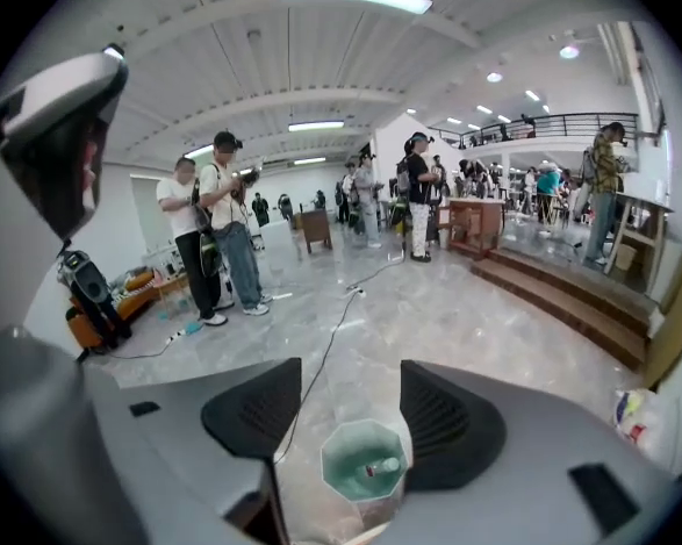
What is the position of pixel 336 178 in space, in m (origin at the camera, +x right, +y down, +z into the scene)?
(-0.157, -2.870, 4.993)

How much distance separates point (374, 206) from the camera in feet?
9.490

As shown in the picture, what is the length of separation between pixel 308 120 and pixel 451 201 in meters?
3.740

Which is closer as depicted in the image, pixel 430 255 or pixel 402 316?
pixel 402 316

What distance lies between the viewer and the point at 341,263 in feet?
8.304

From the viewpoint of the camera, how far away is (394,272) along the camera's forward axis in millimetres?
1995

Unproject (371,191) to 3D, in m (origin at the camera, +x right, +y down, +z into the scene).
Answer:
(0.501, -1.376, 2.785)

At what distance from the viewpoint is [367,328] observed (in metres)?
1.199

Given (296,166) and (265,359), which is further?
(296,166)

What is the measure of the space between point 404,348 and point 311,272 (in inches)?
65.37

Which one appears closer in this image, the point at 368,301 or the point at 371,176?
the point at 368,301

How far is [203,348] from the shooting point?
1.165 metres

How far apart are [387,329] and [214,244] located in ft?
5.225

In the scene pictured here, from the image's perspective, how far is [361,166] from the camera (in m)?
2.736

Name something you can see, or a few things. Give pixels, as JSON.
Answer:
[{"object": "pale green octagonal trash bin", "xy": [335, 478]}]

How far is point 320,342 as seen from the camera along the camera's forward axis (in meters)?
1.137

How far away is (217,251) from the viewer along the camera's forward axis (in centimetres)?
139.9

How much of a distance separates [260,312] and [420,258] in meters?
1.980
